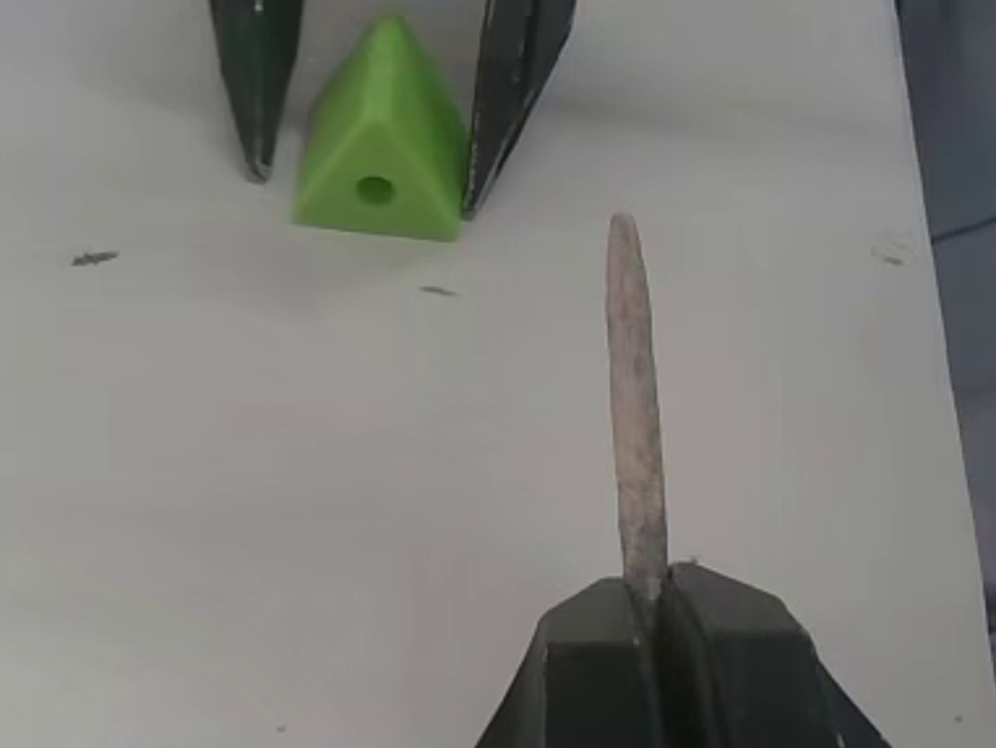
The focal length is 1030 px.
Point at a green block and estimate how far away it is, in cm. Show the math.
Pixel: (381, 170)
Edges: (375, 230), (398, 18)
Size in pixels = sqrt((398 - 375)^2 + (230 - 18)^2) = 213 px
Physical size ≈ 4.0 cm
Depth = focal length * physical size / size in pixels = 1030 * 4.0 / 213 = 19.3 cm
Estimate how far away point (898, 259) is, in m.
0.22
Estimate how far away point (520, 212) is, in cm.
20.5
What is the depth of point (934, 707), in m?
0.17
